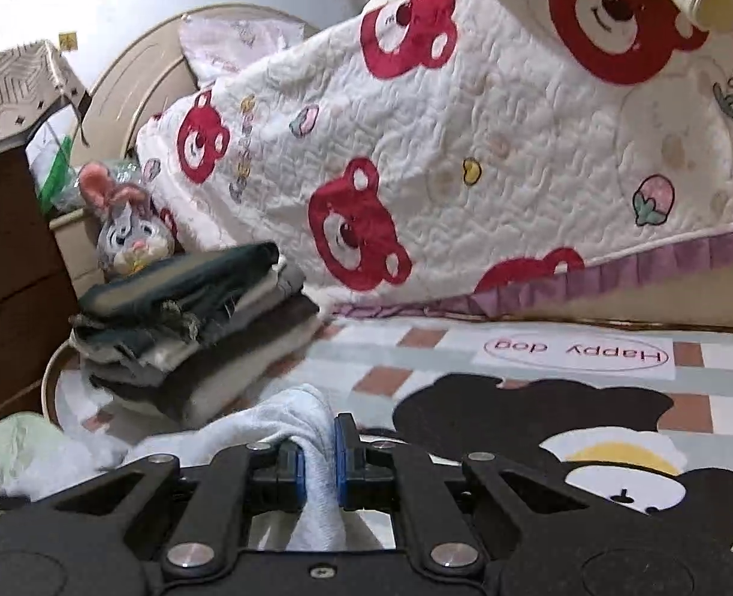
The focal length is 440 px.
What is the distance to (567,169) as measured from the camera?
576 mm

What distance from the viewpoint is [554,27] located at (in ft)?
1.694

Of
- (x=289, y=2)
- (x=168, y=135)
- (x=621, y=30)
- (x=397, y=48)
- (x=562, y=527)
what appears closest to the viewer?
(x=562, y=527)

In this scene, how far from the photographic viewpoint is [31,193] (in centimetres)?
73.4

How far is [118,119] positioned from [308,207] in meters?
0.990

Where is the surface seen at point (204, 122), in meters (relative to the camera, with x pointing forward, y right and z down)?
(1.042, -0.410, -0.463)

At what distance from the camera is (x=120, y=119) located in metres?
1.325

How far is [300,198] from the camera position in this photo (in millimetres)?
884

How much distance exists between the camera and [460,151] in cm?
66.6

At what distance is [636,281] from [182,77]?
1674 mm

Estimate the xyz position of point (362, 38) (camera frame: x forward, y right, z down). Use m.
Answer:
(0.727, 0.004, -0.481)

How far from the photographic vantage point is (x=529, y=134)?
0.593 meters

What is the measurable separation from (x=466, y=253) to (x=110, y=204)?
89.0 centimetres

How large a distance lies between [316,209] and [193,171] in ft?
1.502

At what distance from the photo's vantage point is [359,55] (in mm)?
744

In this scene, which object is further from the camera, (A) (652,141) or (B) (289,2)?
(B) (289,2)

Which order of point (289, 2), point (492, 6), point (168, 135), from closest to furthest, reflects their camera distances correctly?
point (492, 6) < point (168, 135) < point (289, 2)

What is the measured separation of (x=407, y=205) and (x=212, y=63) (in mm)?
1325

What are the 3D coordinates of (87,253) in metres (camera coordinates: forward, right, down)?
(1.049, -0.763, -0.134)

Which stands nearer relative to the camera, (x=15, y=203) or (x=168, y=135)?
(x=15, y=203)

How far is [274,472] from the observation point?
92 millimetres

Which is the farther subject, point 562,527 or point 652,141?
point 652,141

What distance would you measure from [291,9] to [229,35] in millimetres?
706
